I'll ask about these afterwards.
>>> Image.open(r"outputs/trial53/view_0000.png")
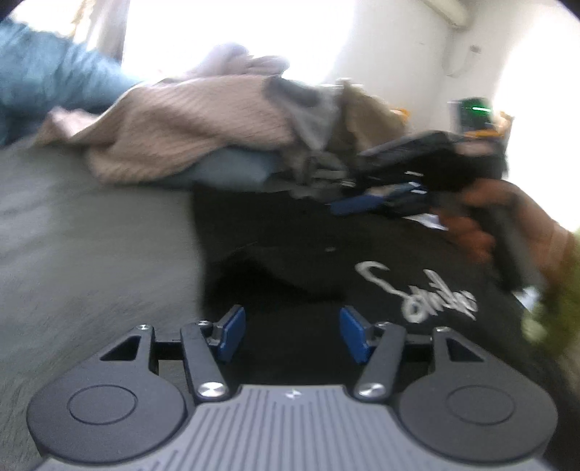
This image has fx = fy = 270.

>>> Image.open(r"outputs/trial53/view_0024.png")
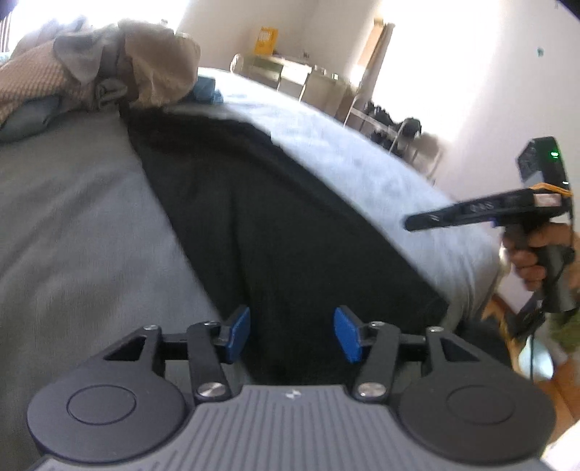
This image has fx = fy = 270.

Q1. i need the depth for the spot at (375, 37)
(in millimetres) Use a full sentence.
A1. The spot at (375, 37) is at a depth of 1581 millimeters.

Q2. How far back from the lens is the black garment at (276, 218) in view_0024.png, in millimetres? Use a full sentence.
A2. Seen from the camera, the black garment at (276, 218) in view_0024.png lies at a depth of 278 millimeters.

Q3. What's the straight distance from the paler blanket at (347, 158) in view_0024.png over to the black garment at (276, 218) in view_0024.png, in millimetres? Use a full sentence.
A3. distance from the paler blanket at (347, 158) in view_0024.png to the black garment at (276, 218) in view_0024.png is roughly 337 millimeters

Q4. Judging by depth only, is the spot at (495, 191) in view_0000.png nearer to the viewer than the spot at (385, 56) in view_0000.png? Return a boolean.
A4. True

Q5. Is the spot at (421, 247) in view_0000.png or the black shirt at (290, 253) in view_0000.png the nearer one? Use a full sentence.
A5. The nearer to the camera, of the spot at (421, 247) in view_0000.png and the black shirt at (290, 253) in view_0000.png, is the black shirt at (290, 253) in view_0000.png.

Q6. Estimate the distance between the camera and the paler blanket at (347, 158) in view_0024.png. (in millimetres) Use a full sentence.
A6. Along the camera's viewing axis, the paler blanket at (347, 158) in view_0024.png is 544 millimeters out.

